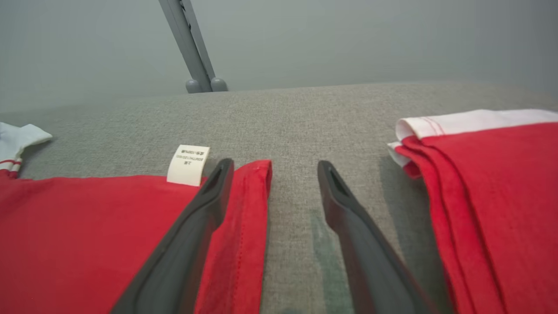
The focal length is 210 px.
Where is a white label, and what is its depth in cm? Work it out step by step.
Pixel: (188, 165)
Edges: (182, 183), (192, 145)
Apparent size = √((192 − 182)² + (183 − 145)²) = 39 px
True size ≈ 2.9 cm
Depth = focal length × true size ÷ apparent size = 210 × 2.9 ÷ 39 = 15.6 cm
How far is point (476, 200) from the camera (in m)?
0.090
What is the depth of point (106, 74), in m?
0.557
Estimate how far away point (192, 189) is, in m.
0.148
